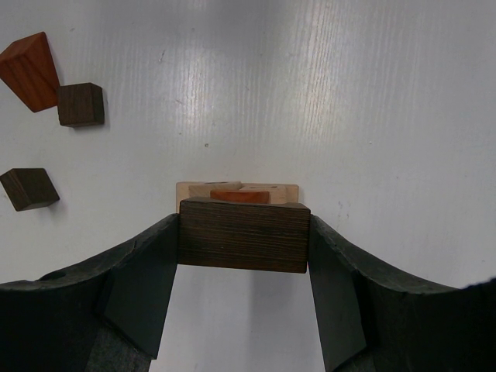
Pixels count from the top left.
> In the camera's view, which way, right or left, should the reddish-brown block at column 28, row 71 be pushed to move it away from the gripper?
Left.
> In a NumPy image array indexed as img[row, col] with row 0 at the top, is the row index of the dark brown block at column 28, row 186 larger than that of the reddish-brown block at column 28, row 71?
Yes.
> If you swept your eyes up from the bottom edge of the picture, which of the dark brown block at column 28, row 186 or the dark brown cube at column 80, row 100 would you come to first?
The dark brown block.
